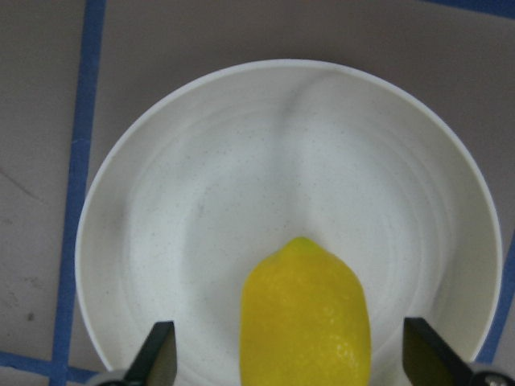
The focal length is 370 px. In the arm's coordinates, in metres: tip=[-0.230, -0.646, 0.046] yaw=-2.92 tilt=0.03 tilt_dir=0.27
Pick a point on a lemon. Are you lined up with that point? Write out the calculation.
Lemon: at (306, 322)
Going straight down, the gripper lands at: (286, 327)
Error right in the picture: about 0.007 m
Error up in the picture: about 0.011 m
Picture right, in the arm's axes = (cos(yaw), sin(yaw)) = (cos(-2.92), sin(-2.92)) = (-0.976, -0.220)
Picture up, in the arm's axes = (-sin(yaw), cos(yaw)) = (0.220, -0.976)
Move = error right * picture right + error up * picture up = 0.007 * (-0.976, -0.220) + 0.011 * (0.220, -0.976) = (-0.004, -0.012) m
Target = tip + move = (-0.230, -0.646) + (-0.004, -0.012) = (-0.234, -0.658) m
Distance to move = sqrt((-0.004)^2 + (-0.012)^2) = 0.013 m
Lined up (within 0.02 m)? 0.013 < 0.02, so yes
